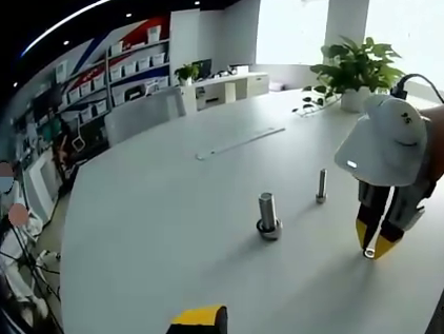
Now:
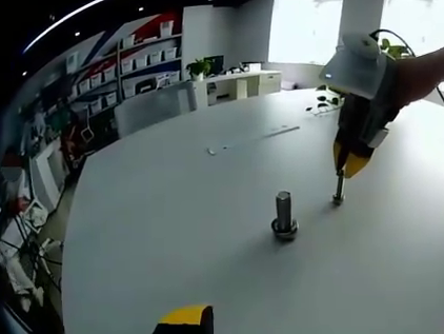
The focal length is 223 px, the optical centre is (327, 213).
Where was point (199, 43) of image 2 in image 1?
[187, 48]
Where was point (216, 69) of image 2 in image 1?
[204, 73]
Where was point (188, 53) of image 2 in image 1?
[176, 58]
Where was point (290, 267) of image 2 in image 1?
[276, 266]
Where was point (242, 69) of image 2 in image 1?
[230, 72]
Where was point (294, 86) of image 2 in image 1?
[281, 88]
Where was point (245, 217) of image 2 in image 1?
[233, 220]
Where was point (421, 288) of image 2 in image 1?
[403, 282]
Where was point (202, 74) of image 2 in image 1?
[190, 78]
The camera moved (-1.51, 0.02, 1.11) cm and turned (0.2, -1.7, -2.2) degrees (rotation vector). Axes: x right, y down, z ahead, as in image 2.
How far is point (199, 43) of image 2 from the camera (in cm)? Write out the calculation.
Match in image 1: (187, 48)
Lens distortion: too large to triangulate
Estimated depth ≈ 300.6 cm
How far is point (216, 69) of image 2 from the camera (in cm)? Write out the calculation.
Match in image 1: (204, 73)
Lens distortion: too large to triangulate
Estimated depth ≈ 256.3 cm
